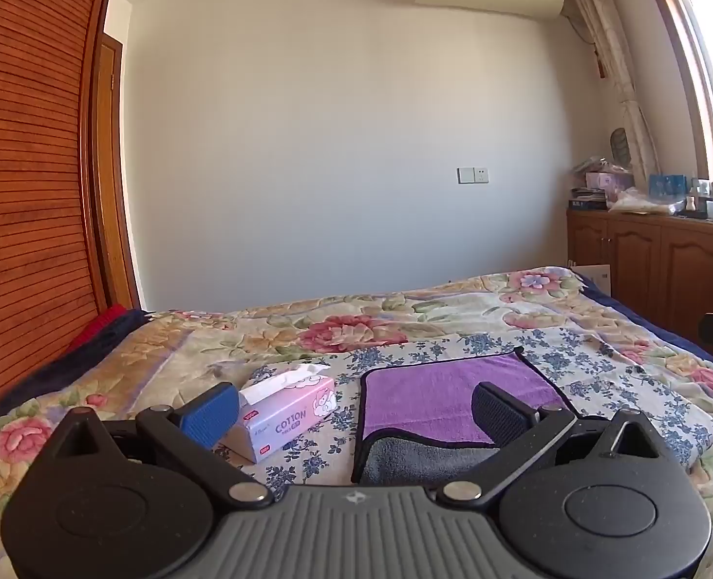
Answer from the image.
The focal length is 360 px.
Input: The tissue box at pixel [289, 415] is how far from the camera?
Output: Its depth is about 0.41 metres.
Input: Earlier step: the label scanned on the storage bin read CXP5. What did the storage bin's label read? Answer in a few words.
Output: It read CXP5.
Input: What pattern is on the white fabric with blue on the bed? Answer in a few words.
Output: Blue flowers and leaves
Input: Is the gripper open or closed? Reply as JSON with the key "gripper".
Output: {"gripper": "open"}
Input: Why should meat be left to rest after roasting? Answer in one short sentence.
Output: Resting helps the meat keep its juices when it is cut.
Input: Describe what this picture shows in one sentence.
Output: A two-fingered gripper faces a bed with floral bedding, on which lie a tissue box and a purple cloth with one edge folded over to show grey, in a room with pale walls and a wooden cabinet.
